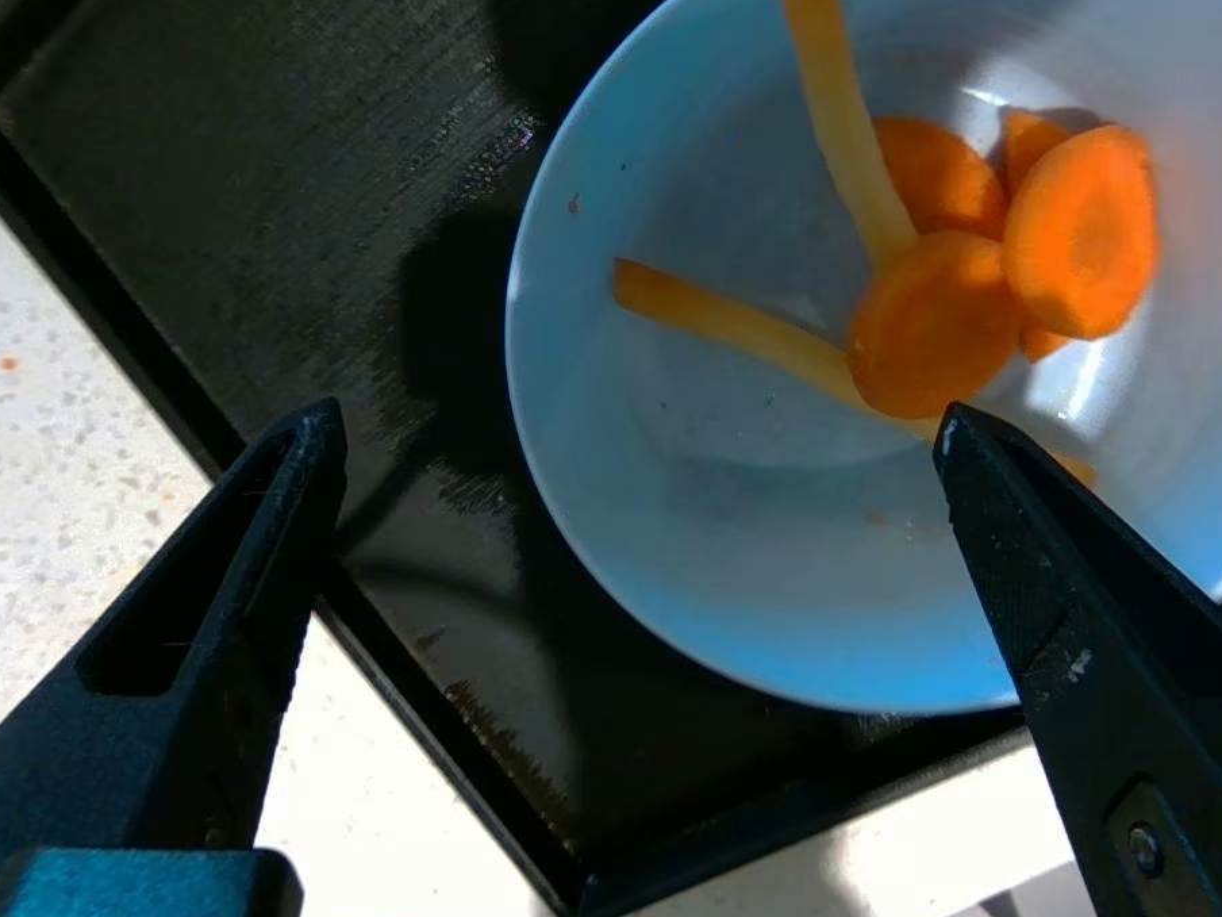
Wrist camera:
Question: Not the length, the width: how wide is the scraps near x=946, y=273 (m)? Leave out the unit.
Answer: 0.028

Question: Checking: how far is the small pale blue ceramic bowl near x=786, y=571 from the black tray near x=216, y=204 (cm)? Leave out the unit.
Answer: 13.4

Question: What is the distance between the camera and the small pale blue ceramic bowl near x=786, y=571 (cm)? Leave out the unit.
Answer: 17.1

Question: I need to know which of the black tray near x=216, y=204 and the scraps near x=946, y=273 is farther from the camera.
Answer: black tray

